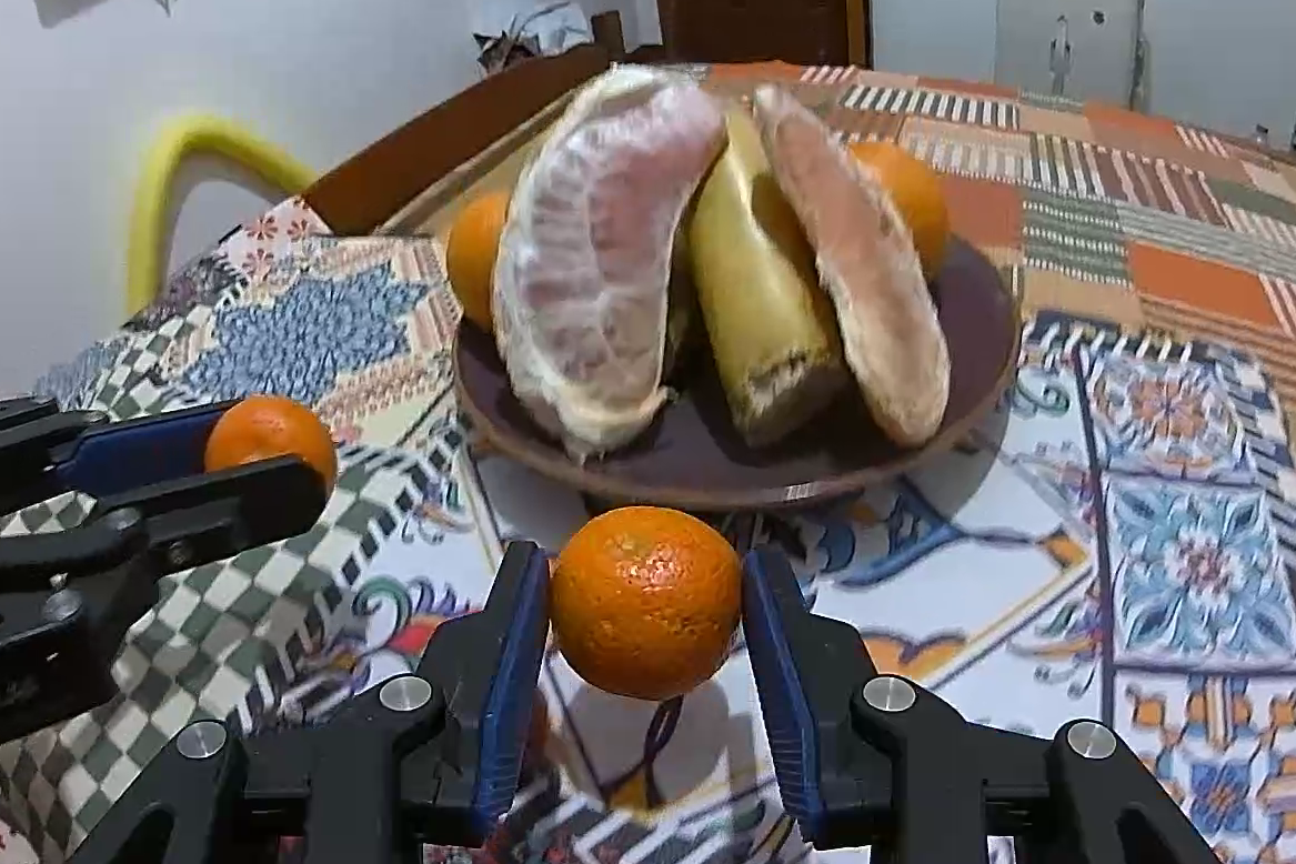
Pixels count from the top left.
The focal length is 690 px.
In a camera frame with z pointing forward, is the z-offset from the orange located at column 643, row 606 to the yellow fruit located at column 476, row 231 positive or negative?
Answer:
positive
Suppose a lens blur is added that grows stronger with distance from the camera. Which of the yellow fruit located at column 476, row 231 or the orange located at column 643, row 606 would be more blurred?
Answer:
the yellow fruit
